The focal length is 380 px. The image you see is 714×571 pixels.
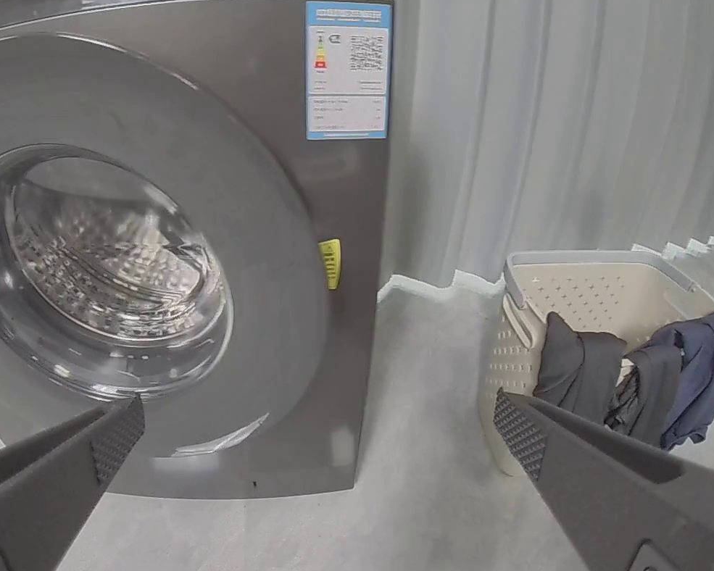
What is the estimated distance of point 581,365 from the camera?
44.7 cm

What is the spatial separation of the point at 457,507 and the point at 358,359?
0.397 meters

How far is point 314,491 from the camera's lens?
0.609 metres

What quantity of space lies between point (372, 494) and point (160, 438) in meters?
0.391

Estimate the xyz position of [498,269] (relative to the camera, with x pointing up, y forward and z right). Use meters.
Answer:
(0.040, 1.138, 0.432)

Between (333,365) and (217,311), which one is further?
(333,365)

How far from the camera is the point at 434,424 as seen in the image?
2.525 ft

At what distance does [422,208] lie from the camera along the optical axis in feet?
3.379

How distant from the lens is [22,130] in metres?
0.203

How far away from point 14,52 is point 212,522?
26.95 inches

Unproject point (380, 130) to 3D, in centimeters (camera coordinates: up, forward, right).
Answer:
(12.6, 29.3, 2.1)

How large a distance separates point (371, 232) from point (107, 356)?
345mm

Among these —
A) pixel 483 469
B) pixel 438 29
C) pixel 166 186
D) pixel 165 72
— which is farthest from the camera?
pixel 438 29

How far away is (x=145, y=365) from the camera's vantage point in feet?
1.306

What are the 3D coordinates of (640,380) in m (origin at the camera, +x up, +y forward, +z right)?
(-0.144, 0.467, 0.391)

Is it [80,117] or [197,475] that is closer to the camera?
[80,117]

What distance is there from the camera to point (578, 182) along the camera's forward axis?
1.119 m

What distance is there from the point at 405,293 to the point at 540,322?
2.106 ft

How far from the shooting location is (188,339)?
15.12 inches

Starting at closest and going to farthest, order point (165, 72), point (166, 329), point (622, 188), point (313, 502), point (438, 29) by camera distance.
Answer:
point (165, 72), point (166, 329), point (313, 502), point (438, 29), point (622, 188)

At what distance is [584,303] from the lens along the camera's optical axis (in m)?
0.723

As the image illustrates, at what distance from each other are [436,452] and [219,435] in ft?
1.508

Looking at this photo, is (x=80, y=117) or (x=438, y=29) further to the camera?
(x=438, y=29)
